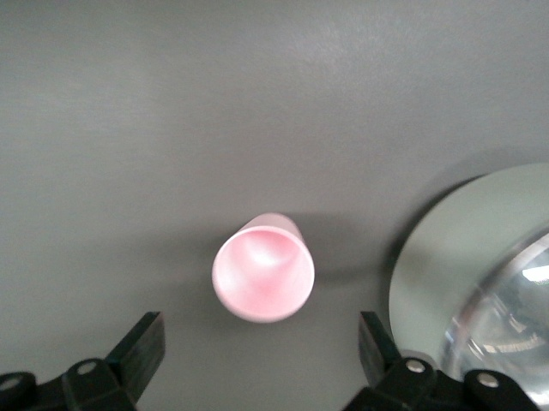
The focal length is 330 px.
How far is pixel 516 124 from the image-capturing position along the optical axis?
29.6 cm

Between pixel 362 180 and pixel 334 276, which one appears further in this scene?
pixel 334 276

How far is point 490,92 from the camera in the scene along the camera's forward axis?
291mm

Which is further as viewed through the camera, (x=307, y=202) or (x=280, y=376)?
(x=280, y=376)

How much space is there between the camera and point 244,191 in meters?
0.319

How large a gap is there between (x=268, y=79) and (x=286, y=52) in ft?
0.090

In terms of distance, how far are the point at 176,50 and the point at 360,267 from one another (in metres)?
0.268

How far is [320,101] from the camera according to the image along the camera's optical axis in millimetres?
299

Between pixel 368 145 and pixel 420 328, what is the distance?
161 mm

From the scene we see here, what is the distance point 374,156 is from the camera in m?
0.307

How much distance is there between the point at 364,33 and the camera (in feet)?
0.938

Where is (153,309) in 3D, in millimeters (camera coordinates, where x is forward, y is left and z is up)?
(350, 130, -109)

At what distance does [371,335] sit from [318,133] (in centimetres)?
21.4

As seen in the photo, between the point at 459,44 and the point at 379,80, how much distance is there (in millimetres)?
73

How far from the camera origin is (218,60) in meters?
0.296

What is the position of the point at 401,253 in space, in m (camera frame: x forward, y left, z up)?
(0.303, -0.115, -0.042)

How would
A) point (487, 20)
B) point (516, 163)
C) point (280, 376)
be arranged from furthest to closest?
1. point (280, 376)
2. point (516, 163)
3. point (487, 20)

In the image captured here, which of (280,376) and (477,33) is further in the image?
(280,376)

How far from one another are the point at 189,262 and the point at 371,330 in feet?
0.798

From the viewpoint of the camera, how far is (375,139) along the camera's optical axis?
0.998 ft

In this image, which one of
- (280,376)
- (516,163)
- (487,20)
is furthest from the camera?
(280,376)

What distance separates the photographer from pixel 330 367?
356 mm

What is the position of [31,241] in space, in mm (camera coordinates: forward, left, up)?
(339, 253, -35)
